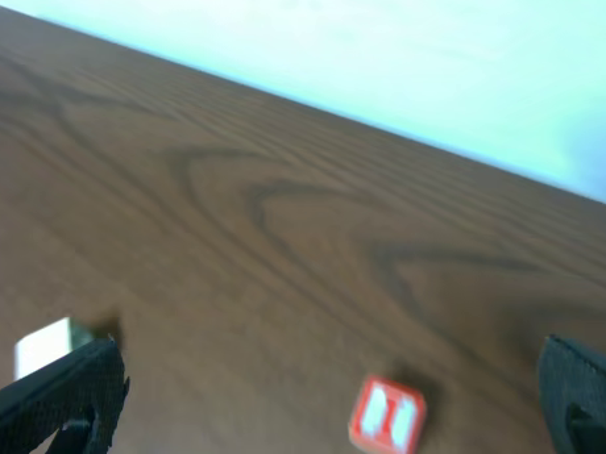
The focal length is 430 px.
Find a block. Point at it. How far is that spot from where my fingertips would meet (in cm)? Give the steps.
Where the fingertips would meet: pixel (323, 372), depth ~ 9.5 cm
Block: pixel (387, 416), depth ~ 20.6 cm
Ahead = object depth - fingertip depth = 20.6 - 9.5 = 11.1 cm
Right of the fingertips ~ 3.1 cm
Down from the fingertips ~ 6.3 cm
Straight-line distance = sqrt(ahead**2 + right**2 + down**2) = sqrt(11.1**2 + 3.1**2 + 6.3**2) = 13.1 cm
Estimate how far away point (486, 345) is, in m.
0.245
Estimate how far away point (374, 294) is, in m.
0.272
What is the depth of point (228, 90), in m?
0.407
